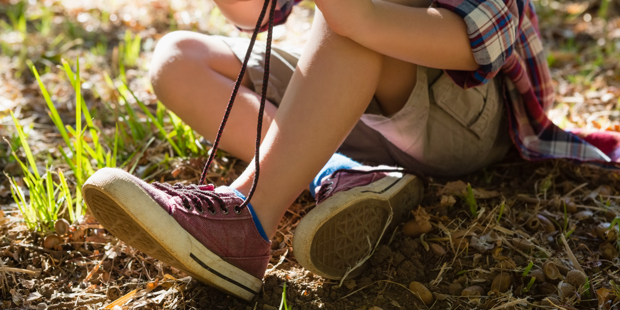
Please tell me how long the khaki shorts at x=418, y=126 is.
about 39.4 cm
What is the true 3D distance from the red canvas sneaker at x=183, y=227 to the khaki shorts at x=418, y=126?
about 31.1 cm
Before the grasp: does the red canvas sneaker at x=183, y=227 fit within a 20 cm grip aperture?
yes
